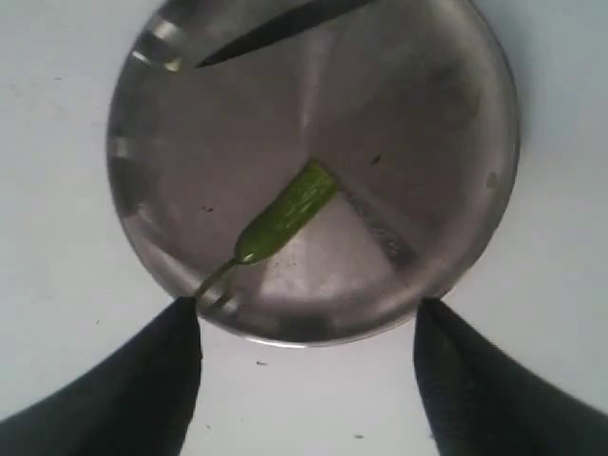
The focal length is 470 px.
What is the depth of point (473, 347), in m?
0.092
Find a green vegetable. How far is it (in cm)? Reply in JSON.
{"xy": [313, 187], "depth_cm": 28.5}
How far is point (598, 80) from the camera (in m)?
0.271
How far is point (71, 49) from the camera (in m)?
0.344
